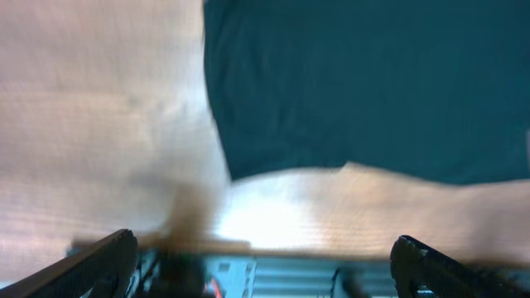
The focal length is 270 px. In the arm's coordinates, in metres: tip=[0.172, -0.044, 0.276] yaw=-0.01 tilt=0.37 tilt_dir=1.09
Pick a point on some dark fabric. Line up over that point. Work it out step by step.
Dark fabric: pixel (378, 83)
Going straight down, the gripper lands at: (229, 148)
Error right in the picture ≈ 0.220 m
Error up in the picture ≈ 0.096 m
Picture right, in the arm's axes = (cos(yaw), sin(yaw)) = (cos(-0.01), sin(-0.01)) = (1.000, -0.010)
Picture up, in the arm's axes = (-sin(yaw), cos(yaw)) = (0.010, 1.000)
Move = error right * picture right + error up * picture up = 0.220 * (1.000, -0.010) + 0.096 * (0.010, 1.000) = (0.221, 0.094) m
New position = tip + move = (0.172, -0.044) + (0.221, 0.094) = (0.393, 0.050) m
Distance to move = sqrt(0.221^2 + 0.094^2) = 0.240 m
Lined up before moving (within 0.02 m)? 0.240 >= 0.02, so no
